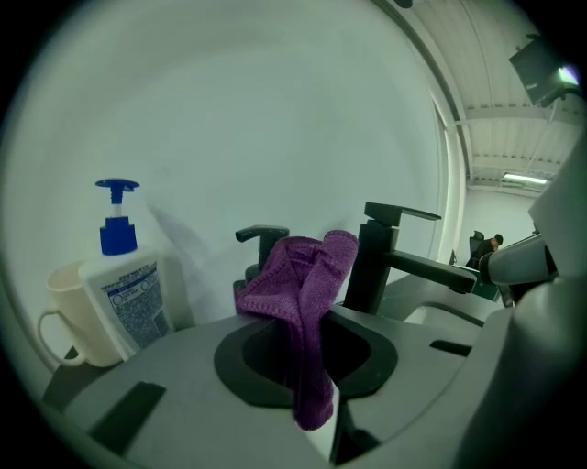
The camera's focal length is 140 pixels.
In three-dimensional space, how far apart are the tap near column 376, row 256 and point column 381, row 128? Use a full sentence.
distance from the tap near column 376, row 256 to point column 381, row 128 is roughly 27.5 cm

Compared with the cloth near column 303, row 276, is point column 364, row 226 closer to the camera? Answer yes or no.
No.

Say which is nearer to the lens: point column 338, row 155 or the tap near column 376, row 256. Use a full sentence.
Weighing point column 338, row 155 against the tap near column 376, row 256 for camera distance, the nearer is the tap near column 376, row 256.

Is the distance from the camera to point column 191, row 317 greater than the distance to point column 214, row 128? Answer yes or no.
Yes.

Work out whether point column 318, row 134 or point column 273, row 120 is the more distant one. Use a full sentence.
Comparing how far point column 318, row 134 and point column 273, row 120 are from the camera, the farther is point column 318, row 134.

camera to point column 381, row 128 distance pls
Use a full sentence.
In camera coordinates, point column 381, row 128 has a depth of 22.3 cm.

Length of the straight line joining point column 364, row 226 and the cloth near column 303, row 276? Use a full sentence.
The Euclidean distance from point column 364, row 226 to the cloth near column 303, row 276 measures 11.7 cm.

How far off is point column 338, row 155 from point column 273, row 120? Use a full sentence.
The distance separating point column 273, row 120 and point column 338, row 155 is roughly 10.6 cm.

